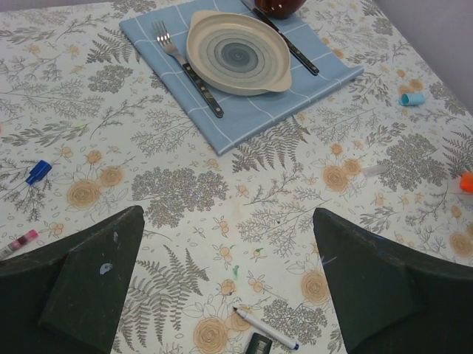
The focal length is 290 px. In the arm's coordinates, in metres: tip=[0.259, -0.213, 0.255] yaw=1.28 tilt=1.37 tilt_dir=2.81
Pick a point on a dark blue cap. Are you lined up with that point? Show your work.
Dark blue cap: at (43, 167)
Spot straight below the gripper: (189, 282)
Error right in the picture: about -0.197 m
Error up in the picture: about 0.131 m
Picture right, in the arm's axes = (cos(yaw), sin(yaw)) = (cos(1.28), sin(1.28)) = (0.287, 0.958)
Picture up, in the arm's axes = (-sin(yaw), cos(yaw)) = (-0.958, 0.287)
Move = error right * picture right + error up * picture up = -0.197 * (0.287, 0.958) + 0.131 * (-0.958, 0.287) = (-0.182, -0.151) m
Target = tip + move = (0.259, -0.213) + (-0.182, -0.151) = (0.077, -0.364) m
Distance to move = sqrt((-0.182)^2 + (-0.151)^2) = 0.236 m
Lined up (within 0.02 m)? 0.236 >= 0.02, so no
